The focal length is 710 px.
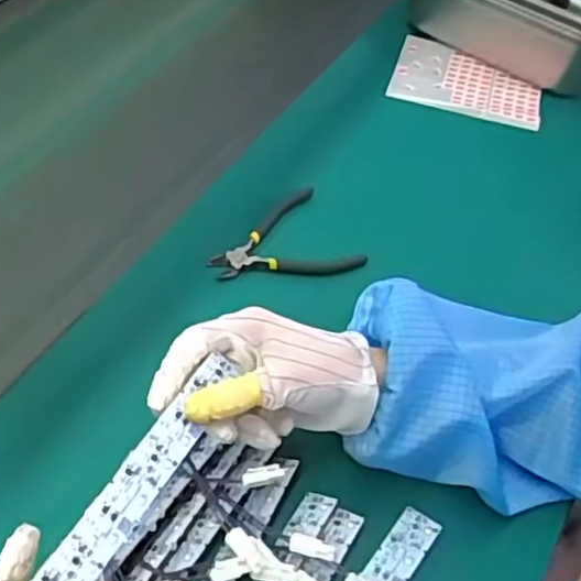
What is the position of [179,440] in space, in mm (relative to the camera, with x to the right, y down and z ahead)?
(-61, 83, 390)

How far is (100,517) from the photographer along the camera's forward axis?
352 mm

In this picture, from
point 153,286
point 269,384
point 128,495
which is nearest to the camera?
point 128,495

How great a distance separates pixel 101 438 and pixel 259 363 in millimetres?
137

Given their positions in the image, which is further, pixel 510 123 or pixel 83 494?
pixel 510 123

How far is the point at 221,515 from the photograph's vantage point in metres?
0.440

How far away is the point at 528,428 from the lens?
473 millimetres

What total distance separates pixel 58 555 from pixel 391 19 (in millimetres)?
713

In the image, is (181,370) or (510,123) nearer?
(181,370)

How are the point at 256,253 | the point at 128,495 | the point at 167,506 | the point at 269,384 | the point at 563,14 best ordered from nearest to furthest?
the point at 128,495 < the point at 269,384 < the point at 167,506 < the point at 256,253 < the point at 563,14

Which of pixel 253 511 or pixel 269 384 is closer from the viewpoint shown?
pixel 269 384

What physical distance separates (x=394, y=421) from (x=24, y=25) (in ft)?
2.063

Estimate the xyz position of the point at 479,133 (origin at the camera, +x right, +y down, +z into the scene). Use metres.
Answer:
(0.198, -0.165, 0.769)

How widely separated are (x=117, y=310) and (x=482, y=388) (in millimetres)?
258

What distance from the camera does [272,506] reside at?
0.445 meters

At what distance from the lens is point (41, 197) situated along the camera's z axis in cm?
64.0

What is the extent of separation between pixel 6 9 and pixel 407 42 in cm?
46.1

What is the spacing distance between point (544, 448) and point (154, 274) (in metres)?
0.301

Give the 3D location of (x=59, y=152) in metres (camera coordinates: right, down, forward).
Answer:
(-0.225, -0.135, 0.685)

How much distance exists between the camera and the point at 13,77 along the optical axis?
0.725 meters

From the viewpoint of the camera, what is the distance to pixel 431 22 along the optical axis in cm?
85.0

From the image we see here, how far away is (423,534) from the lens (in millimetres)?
453

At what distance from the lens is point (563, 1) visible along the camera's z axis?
0.741m
